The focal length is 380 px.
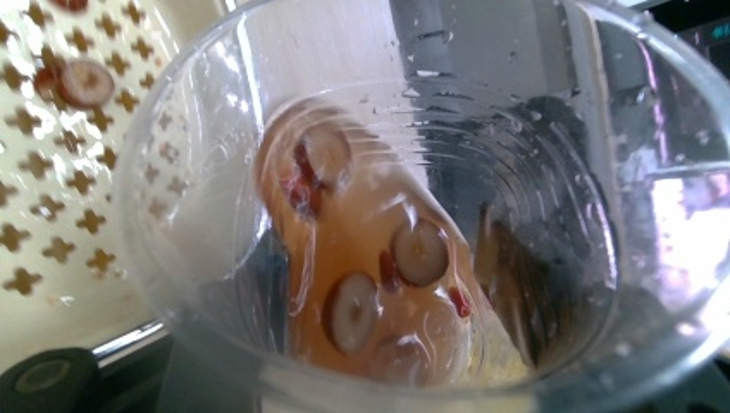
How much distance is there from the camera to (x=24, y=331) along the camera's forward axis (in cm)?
17.9

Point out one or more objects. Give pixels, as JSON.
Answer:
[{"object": "clear plastic cup", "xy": [414, 214]}, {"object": "perforated strainer insert", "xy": [54, 172]}]
